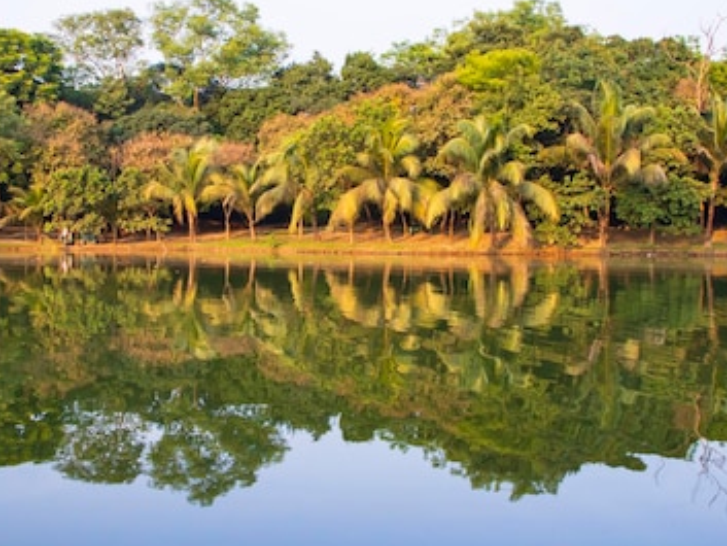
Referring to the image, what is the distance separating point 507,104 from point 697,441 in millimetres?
22247

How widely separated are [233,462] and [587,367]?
471 cm

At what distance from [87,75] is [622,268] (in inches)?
1100

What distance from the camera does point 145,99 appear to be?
39898mm

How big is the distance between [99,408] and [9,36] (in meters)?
32.7

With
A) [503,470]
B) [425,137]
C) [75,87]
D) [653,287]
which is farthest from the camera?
[75,87]

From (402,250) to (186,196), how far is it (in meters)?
7.10

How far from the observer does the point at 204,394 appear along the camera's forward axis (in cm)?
893

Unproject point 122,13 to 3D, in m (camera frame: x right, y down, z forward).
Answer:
(-10.57, -11.40, 42.31)

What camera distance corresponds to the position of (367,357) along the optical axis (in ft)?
35.7

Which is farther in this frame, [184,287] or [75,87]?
[75,87]

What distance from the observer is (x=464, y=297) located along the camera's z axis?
17.1 metres

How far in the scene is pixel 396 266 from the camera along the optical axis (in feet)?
82.2

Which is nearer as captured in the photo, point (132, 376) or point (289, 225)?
point (132, 376)

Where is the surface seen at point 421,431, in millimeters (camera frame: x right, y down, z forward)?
(442, 1228, 7709)

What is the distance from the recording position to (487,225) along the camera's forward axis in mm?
28093

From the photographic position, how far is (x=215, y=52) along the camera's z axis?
40.6 metres

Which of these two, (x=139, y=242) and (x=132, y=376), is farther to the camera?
(x=139, y=242)

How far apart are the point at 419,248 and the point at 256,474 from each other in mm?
22648

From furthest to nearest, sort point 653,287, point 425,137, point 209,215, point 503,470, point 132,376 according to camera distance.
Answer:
1. point 209,215
2. point 425,137
3. point 653,287
4. point 132,376
5. point 503,470

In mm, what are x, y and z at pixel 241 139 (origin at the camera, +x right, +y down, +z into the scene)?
(-4480, -4936, 35935)

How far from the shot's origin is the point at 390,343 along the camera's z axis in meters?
11.9

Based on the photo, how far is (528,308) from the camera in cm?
1550
